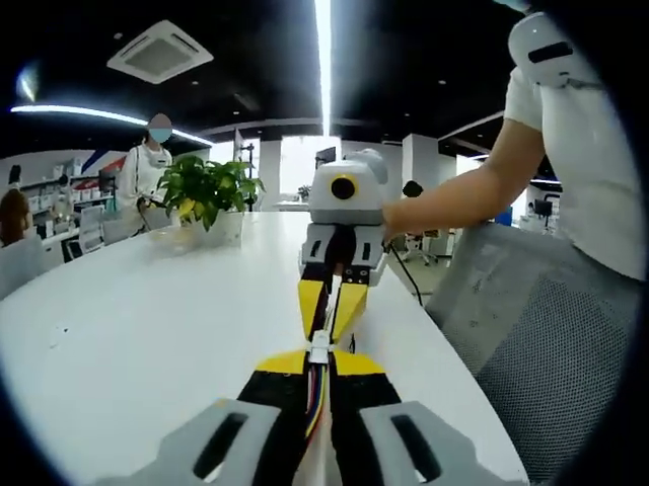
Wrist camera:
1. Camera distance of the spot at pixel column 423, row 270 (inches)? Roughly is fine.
111 inches
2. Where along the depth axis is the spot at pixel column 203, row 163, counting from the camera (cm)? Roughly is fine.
60 centimeters
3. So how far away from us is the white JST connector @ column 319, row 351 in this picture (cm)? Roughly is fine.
12 centimeters
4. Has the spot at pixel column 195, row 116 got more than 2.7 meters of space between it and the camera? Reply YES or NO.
YES
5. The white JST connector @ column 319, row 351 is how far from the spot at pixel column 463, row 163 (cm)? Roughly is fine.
644 centimeters
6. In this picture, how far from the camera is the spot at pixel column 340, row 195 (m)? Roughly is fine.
0.21 meters
